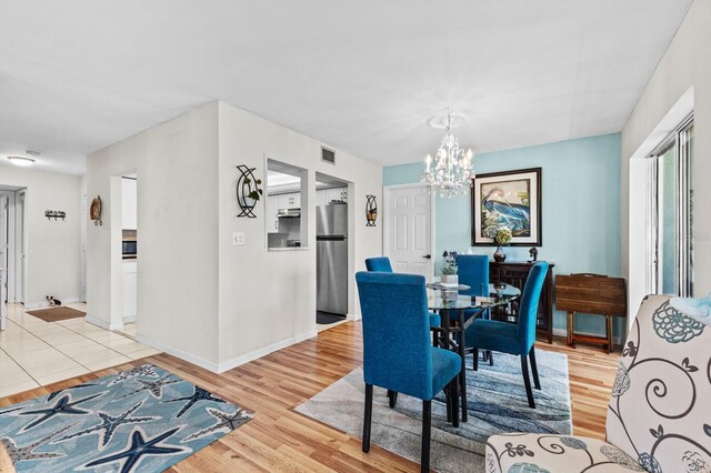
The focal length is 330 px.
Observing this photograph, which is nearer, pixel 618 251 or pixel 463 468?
pixel 463 468

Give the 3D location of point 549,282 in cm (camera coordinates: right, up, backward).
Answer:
(229, -55, -391)

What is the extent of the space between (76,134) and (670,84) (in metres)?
5.54

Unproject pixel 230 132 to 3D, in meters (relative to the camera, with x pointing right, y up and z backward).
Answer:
(-1.14, 0.95, -3.03)

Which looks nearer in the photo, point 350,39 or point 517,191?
point 350,39

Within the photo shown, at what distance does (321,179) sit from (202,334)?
2.46 meters

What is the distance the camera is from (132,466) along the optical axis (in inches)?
68.5

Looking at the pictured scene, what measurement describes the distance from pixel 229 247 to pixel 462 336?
2118 mm

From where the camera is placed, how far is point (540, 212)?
13.8 ft

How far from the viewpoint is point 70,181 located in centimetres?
609

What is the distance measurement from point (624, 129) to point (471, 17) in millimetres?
2771

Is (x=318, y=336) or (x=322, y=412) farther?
(x=318, y=336)

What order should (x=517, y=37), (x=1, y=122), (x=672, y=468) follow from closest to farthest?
(x=672, y=468)
(x=517, y=37)
(x=1, y=122)

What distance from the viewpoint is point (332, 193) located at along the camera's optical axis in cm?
571

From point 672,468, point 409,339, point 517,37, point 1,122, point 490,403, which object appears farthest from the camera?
point 1,122

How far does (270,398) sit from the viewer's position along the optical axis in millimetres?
2480

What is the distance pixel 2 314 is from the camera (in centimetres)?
420

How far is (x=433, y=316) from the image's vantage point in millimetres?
2877

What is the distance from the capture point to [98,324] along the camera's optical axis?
177 inches

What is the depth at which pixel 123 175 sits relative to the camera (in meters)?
4.38

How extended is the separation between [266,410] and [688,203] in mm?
3256

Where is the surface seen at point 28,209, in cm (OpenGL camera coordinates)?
(-554, 46, -560)

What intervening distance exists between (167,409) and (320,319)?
2.75m
